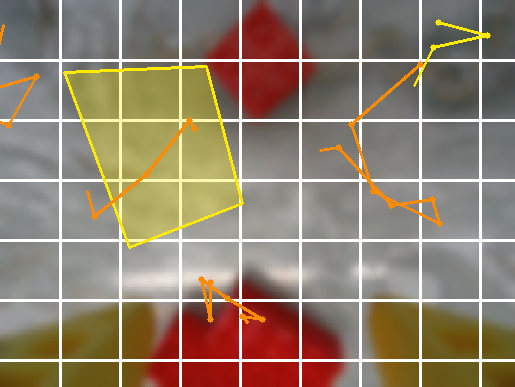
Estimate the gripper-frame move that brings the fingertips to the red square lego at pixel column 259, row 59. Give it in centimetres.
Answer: 0.0 to the left / 6.7 up / 5.8 forward
